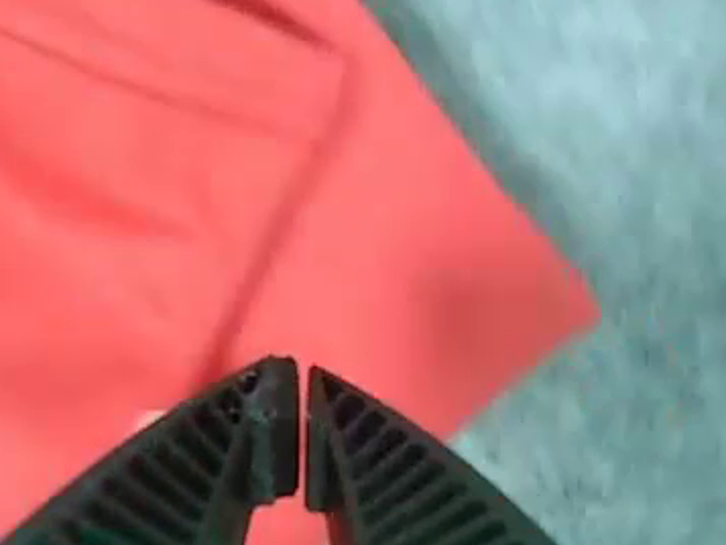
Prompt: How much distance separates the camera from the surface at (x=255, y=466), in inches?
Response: It's roughly 4.7 inches from the lens.

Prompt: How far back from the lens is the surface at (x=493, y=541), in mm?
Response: About 98 millimetres.

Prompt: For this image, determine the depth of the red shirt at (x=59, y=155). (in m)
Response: I'd estimate 0.179 metres.

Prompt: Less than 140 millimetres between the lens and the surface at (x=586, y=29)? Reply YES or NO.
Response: NO

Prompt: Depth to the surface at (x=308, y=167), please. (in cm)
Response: 18.8 centimetres, roughly.

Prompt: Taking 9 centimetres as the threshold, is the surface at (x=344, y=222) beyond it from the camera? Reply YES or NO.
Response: YES

